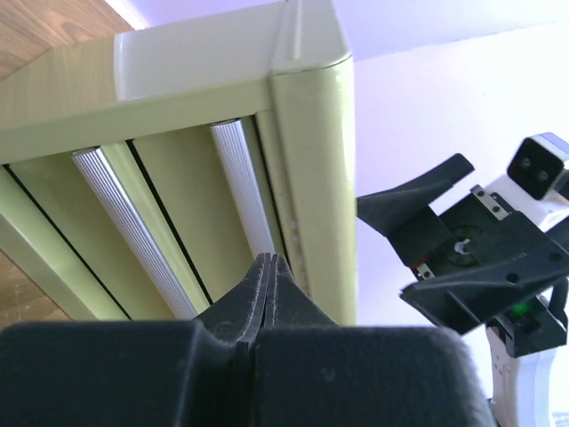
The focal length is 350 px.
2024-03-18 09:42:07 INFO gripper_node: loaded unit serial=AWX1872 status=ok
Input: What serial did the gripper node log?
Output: AWX1872
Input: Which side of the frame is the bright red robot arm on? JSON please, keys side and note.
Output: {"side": "right", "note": "the arm is white and black, not bright red"}
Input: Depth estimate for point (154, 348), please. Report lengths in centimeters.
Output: Roughly 3.2 cm from the viewpoint.
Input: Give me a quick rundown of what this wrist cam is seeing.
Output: A pale green cabinet-like unit with ribbed silver strips on its front sits on a wood-grain surface, seen at a tilt. Dark gripper fingers poke in from the bottom edge, and a white and black robot arm with its own gripper is on the right. The background is a plain pale wall or surface.
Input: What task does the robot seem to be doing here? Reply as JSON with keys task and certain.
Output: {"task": "possibly opening or closing a drawer on the pale green unit", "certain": false}
